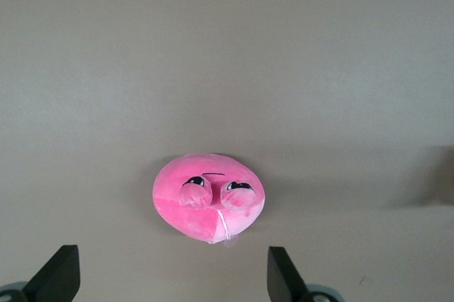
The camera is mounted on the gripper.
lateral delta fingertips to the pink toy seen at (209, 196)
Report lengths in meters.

0.032 meters right.

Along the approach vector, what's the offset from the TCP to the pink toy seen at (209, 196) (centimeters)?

27.5 centimeters.

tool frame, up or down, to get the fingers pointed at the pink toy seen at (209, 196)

Down.

